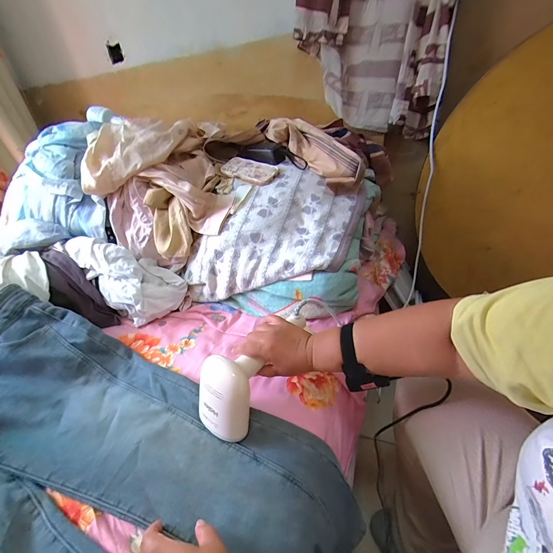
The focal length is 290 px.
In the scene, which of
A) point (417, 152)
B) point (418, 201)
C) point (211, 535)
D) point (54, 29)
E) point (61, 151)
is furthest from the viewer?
point (54, 29)

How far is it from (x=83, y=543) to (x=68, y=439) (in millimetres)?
162

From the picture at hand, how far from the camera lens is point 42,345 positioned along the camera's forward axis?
59.0 centimetres

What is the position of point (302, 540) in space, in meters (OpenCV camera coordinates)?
(0.034, 0.344, 0.381)

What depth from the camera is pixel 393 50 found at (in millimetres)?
1015

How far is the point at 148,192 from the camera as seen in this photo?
759mm

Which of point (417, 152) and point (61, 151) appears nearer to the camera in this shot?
point (61, 151)

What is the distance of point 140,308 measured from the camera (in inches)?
26.69

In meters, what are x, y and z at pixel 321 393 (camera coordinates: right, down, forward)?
(0.087, 0.224, 0.558)

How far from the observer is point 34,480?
1.367ft

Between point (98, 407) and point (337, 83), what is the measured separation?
1.198 meters

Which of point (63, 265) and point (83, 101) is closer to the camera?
point (63, 265)

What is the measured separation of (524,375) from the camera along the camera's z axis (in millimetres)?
284

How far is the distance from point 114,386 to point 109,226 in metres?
0.448

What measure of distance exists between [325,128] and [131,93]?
978 millimetres

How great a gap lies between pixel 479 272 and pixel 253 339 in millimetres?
860

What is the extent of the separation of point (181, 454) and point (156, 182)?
24.94 inches

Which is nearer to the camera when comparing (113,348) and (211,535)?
(211,535)

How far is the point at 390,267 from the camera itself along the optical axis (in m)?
0.960

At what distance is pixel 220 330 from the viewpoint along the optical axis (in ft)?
2.234

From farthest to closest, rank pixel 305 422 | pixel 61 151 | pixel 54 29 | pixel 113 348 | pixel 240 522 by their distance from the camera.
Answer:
pixel 54 29 → pixel 61 151 → pixel 113 348 → pixel 305 422 → pixel 240 522

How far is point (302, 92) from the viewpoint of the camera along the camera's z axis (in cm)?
123.6

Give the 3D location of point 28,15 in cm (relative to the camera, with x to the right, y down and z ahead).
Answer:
(-109.7, -115.3, 129.1)
